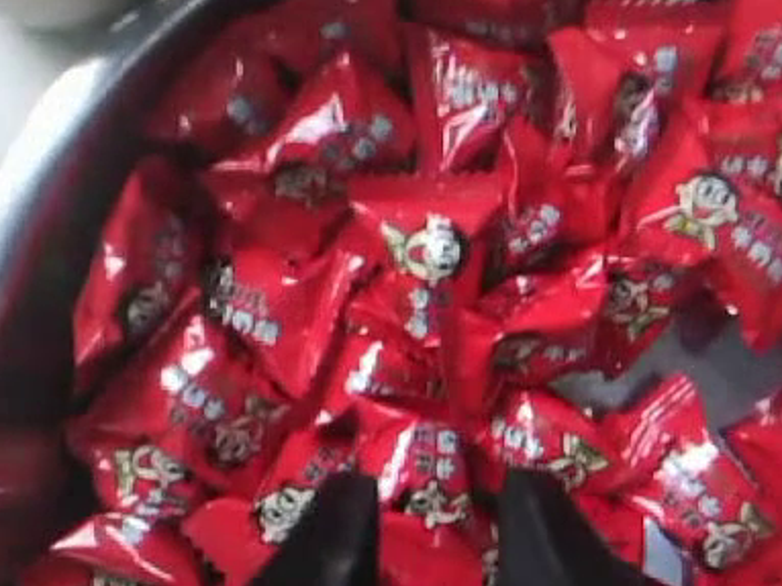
Q: What does the red candy near (148,260) measure lengthwise? Use m.
A: ~0.038 metres
Q: How about the red candy near (148,260), does it exceed 0.04 metres across? Yes or no?
A: no
Q: how far away is the red candy near (148,260) from the camera in this shot
Use m.
A: ~0.188 metres
